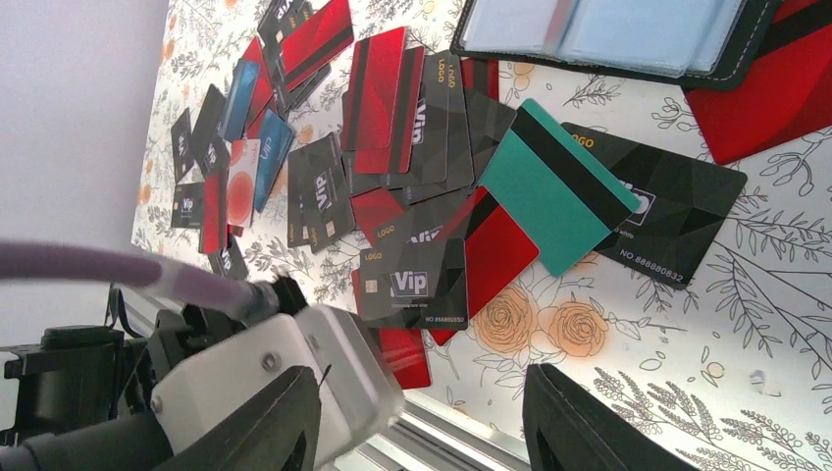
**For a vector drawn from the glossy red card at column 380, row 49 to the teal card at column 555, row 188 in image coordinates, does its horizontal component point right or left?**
Right

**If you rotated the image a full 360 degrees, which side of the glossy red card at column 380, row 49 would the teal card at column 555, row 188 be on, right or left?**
Right

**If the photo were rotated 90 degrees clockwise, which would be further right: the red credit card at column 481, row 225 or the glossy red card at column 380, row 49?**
The glossy red card

